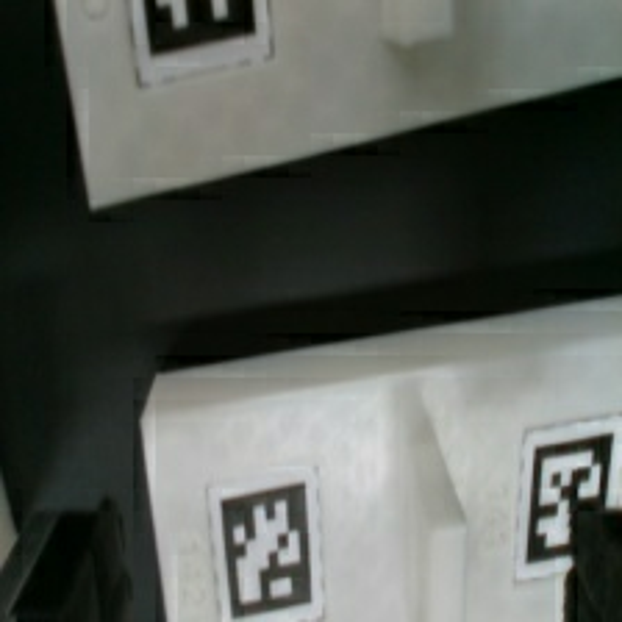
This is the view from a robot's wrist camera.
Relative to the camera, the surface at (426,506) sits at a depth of 9 centimetres.
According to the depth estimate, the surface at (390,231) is 11 centimetres from the camera.
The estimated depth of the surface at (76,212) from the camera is 10 centimetres.
